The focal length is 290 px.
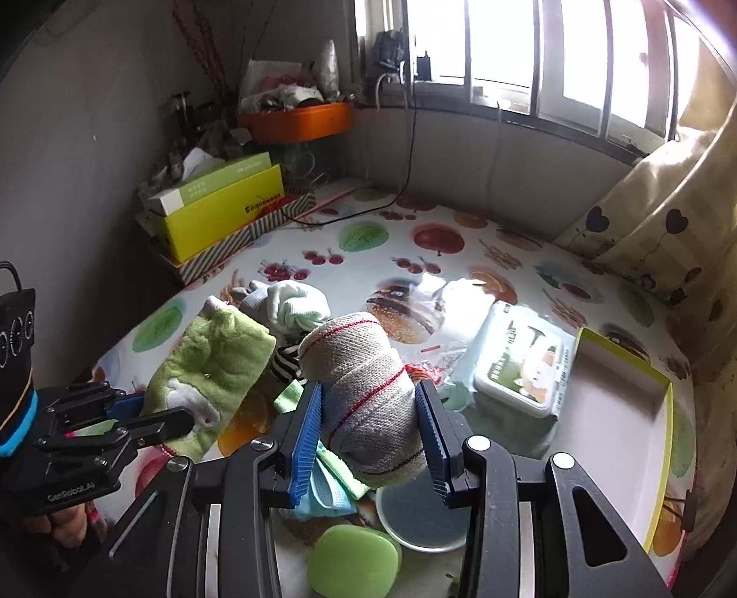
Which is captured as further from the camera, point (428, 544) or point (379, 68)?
point (379, 68)

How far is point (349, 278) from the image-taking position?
1.262ft

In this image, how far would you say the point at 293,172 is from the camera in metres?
0.630

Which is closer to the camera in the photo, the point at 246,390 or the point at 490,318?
the point at 246,390

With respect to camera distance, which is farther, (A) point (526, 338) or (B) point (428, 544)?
(A) point (526, 338)

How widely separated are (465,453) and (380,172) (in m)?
0.683

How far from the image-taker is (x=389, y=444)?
0.332 feet

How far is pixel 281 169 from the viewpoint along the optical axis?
0.603 m

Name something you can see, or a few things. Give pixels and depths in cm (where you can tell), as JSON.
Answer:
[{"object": "wet wipes pack", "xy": [523, 361], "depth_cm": 19.2}, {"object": "yellow-green box", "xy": [222, 216], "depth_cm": 48.8}, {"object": "round lid", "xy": [419, 516], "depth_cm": 12.7}, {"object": "green soap-like block", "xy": [354, 563]}, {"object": "open yellow-rimmed box", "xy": [622, 408]}, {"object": "bright window", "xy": [509, 42]}]

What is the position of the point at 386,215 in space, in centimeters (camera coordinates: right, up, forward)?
(3.3, 15.8, 53.0)

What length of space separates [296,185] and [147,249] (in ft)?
2.455

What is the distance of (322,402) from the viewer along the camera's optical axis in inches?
4.50

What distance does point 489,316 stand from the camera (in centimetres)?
25.2

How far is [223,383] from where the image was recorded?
160 millimetres

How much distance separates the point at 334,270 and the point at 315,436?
319mm

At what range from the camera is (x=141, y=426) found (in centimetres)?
11.6

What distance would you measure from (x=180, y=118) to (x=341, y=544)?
117.1cm

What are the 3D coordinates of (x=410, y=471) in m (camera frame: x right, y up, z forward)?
(0.018, -0.071, 0.103)
